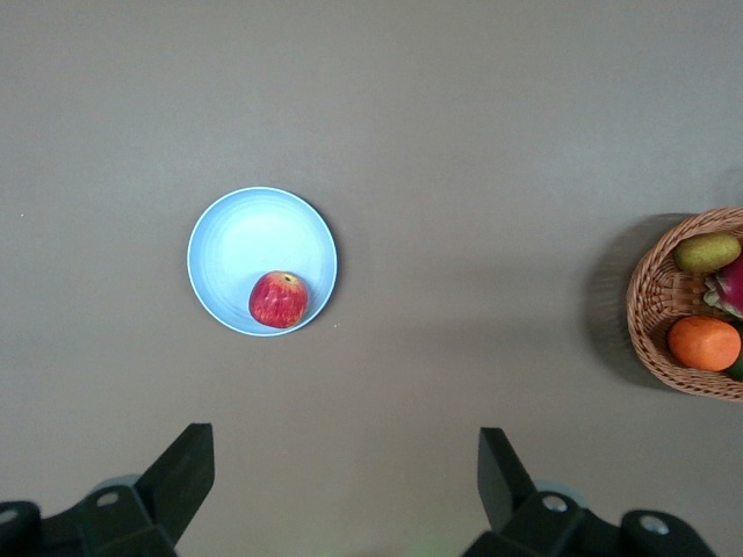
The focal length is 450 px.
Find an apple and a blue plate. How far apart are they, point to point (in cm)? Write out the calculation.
Apple: pixel (276, 304), depth ≈ 56.0 cm
Blue plate: pixel (257, 231), depth ≈ 60.6 cm
Difference across the image ≈ 10.3 cm
Depth difference = 60.6 − 56.0 = 4.6 cm
Distance = √(difference across the image² + depth difference²) = √(10.3² + 4.6²) = 11.3 cm
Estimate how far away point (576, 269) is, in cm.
62.0
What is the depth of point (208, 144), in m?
0.594
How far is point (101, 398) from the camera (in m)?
0.647
